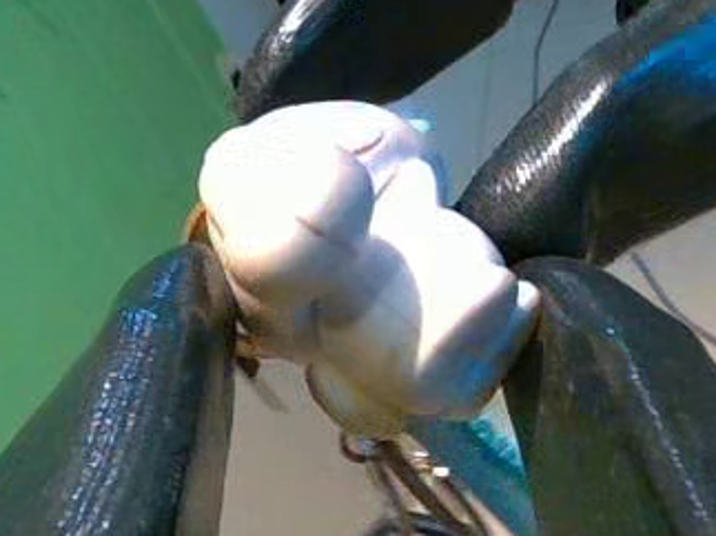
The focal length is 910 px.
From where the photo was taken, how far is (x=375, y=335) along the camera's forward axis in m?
0.088

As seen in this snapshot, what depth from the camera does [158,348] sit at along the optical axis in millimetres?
76

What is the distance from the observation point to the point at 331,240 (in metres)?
0.084

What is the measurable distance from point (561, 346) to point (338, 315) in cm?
2.1

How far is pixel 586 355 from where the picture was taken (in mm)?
81

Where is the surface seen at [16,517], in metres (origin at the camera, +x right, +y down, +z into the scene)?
(-0.024, 0.017, 0.063)

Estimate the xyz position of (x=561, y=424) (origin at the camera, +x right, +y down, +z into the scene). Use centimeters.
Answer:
(1.9, 1.4, 8.6)

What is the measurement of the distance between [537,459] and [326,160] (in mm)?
37

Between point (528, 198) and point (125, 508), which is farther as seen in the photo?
point (528, 198)

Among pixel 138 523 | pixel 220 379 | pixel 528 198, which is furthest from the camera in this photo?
pixel 528 198

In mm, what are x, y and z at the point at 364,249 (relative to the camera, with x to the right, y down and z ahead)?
(1, -2, 87)

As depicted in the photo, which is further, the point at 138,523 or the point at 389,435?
the point at 389,435

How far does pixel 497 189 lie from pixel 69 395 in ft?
0.179

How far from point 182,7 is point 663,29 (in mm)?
745

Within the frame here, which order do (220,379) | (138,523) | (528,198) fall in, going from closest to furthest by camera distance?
1. (138,523)
2. (220,379)
3. (528,198)

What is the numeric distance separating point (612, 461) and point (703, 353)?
0.53 inches

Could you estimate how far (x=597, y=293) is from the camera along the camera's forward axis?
0.285ft

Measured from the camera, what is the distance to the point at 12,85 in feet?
1.898

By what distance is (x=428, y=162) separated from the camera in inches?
3.79

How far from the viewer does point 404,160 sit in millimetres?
93

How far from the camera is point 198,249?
0.092 metres
